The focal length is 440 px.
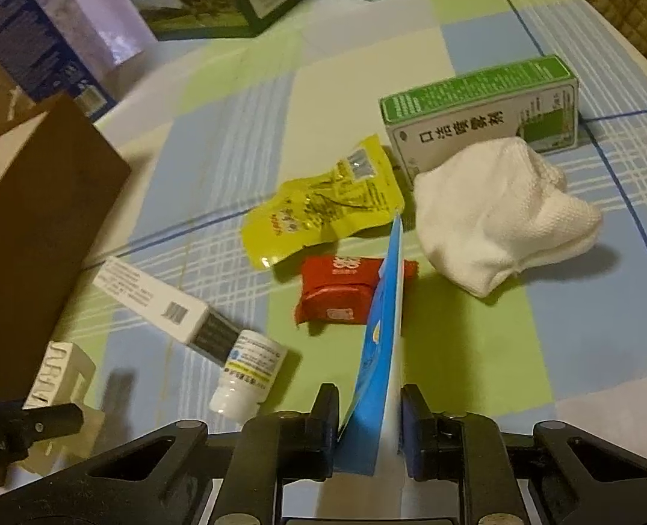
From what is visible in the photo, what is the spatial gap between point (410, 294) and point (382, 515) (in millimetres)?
117

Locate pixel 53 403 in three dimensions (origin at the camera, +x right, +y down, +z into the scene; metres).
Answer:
(-0.165, 0.081, 0.228)

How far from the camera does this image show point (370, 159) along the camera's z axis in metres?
0.290

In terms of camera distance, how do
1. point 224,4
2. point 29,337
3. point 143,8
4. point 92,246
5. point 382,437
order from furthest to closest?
point 143,8
point 224,4
point 92,246
point 29,337
point 382,437

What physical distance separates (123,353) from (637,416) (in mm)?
327

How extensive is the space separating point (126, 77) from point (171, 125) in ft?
0.847

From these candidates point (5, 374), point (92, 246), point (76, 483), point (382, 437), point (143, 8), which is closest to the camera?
point (76, 483)

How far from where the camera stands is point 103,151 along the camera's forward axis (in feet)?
1.323

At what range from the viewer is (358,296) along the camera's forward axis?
0.760 feet

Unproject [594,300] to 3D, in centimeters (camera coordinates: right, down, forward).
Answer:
(13.6, 1.8, 19.8)

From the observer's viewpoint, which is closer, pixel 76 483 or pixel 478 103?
pixel 76 483

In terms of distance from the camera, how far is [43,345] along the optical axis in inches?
13.55

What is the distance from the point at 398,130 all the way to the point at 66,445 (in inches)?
10.64

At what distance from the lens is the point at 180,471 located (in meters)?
0.073

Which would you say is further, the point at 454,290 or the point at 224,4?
the point at 224,4

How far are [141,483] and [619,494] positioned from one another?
7.9cm

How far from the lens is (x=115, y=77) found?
0.633 metres

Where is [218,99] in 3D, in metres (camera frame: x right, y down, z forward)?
(-0.112, -0.172, 0.446)

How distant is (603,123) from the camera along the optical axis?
25.2 cm

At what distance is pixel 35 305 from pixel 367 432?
345 mm

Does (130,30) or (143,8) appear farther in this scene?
(130,30)

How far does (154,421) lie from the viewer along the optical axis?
26.2cm

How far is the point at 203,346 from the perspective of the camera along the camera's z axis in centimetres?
24.4
